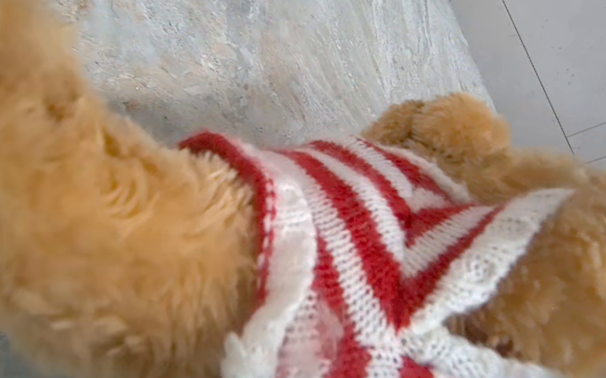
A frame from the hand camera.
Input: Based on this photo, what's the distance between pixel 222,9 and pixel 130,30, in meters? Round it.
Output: Roughly 0.08 meters in a straight line.
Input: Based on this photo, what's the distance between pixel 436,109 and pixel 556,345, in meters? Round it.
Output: Roughly 0.10 meters in a straight line.
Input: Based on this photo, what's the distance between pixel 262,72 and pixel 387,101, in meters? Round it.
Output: Roughly 0.16 meters in a straight line.
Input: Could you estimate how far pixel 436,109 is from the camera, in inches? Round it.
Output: That's 7 inches.
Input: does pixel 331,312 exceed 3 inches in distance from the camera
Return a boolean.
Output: true
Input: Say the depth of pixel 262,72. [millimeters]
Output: About 333 millimeters from the camera.
